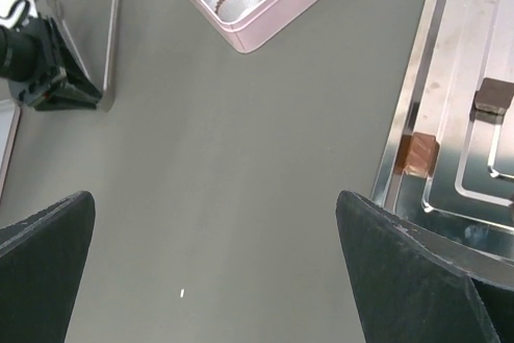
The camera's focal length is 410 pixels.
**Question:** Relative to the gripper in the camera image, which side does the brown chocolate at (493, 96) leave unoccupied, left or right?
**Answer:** left

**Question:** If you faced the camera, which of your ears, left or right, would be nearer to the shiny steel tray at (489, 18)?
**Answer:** left

